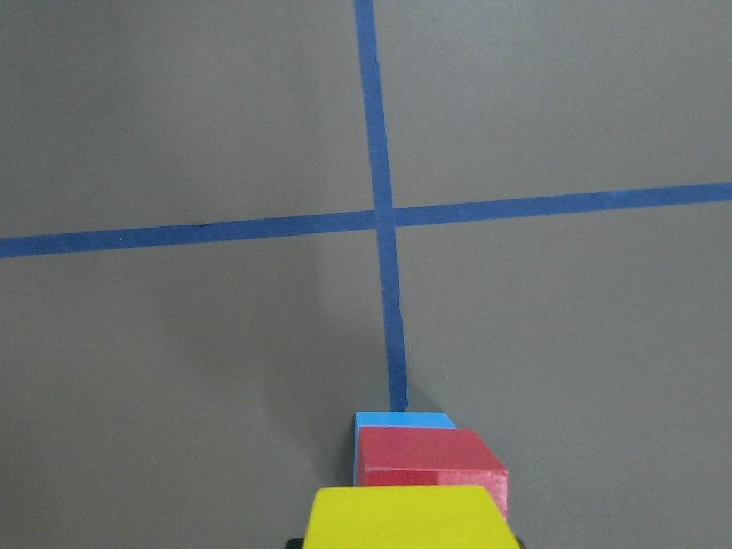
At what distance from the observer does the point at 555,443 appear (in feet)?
0.927

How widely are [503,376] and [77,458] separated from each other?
0.225 meters

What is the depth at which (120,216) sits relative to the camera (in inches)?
10.69

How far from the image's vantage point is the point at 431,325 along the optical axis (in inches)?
10.99

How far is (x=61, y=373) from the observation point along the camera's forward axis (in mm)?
271

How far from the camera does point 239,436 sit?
276 mm

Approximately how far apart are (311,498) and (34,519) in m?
0.143

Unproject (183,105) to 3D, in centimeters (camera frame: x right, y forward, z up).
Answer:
(-9.3, 27.2, 8.8)

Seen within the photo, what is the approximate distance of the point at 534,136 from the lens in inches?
11.00

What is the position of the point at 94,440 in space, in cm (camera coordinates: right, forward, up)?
(-14.0, 27.3, -8.4)

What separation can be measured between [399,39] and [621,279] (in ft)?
0.566

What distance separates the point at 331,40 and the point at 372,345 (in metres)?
0.160

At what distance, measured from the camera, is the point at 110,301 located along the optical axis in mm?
272

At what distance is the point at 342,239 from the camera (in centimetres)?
27.6
